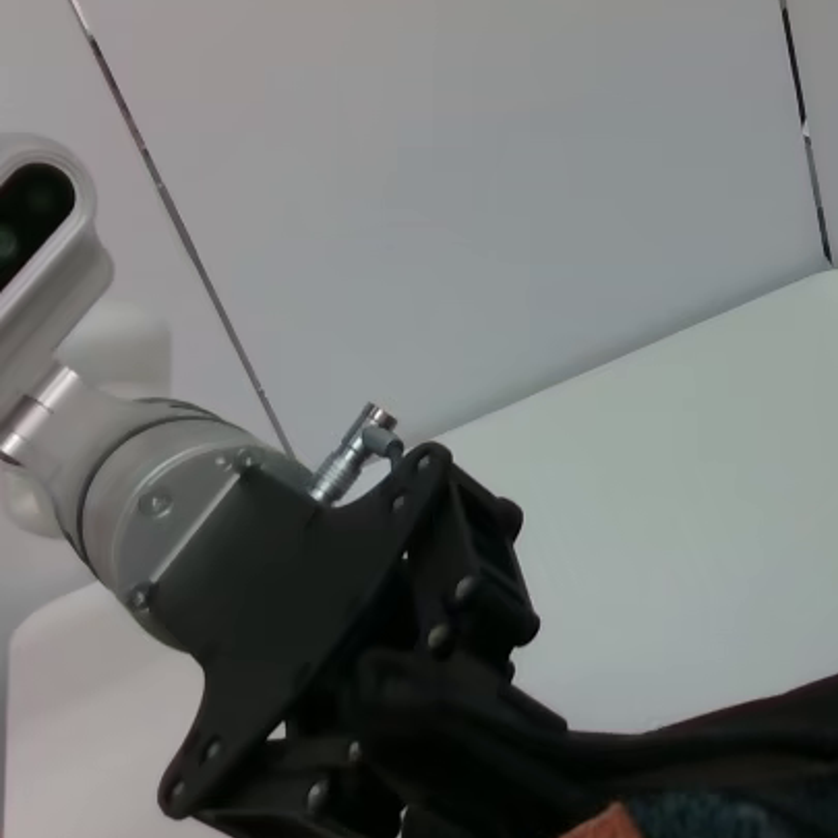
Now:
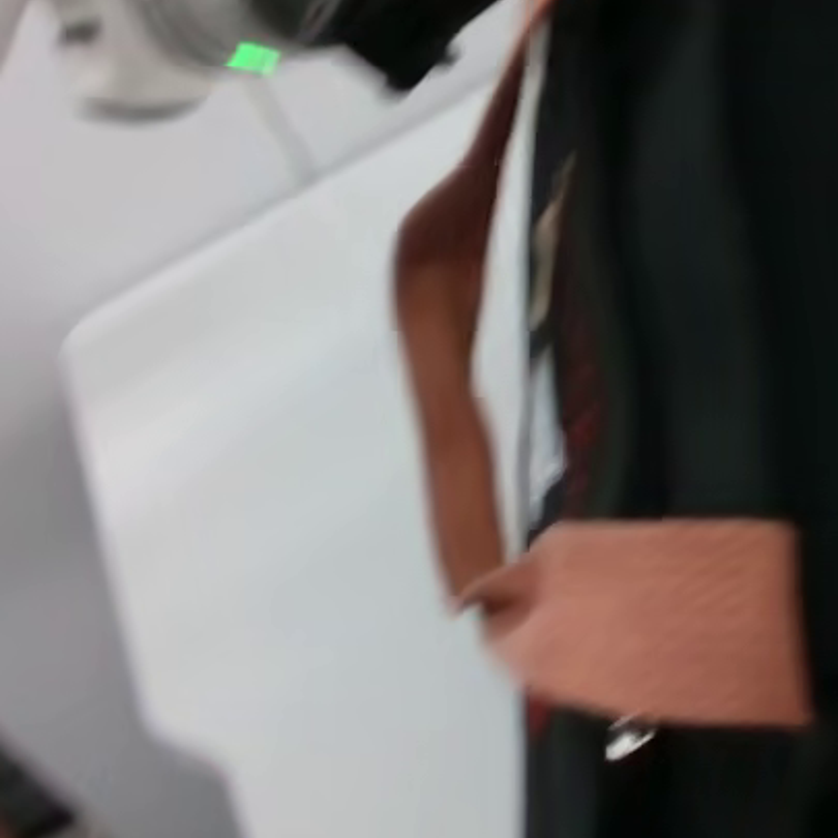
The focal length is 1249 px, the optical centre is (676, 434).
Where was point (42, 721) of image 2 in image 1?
out of view
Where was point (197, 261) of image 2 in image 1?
hidden
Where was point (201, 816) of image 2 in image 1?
out of view
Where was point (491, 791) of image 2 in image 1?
out of view
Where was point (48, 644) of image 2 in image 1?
out of view
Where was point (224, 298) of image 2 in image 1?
hidden
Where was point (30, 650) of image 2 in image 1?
out of view
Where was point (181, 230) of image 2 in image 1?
hidden
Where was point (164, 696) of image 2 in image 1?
out of view
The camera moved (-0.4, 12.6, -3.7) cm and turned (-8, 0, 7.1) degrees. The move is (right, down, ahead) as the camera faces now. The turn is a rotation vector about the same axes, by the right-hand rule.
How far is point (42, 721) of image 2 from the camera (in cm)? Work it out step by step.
Same point in image 1: out of view, so can't triangulate
Depth by eye ≈ 94.1 cm
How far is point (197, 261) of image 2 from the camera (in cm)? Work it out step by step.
Same point in image 1: hidden, so can't triangulate
Depth by eye ≈ 80.8 cm
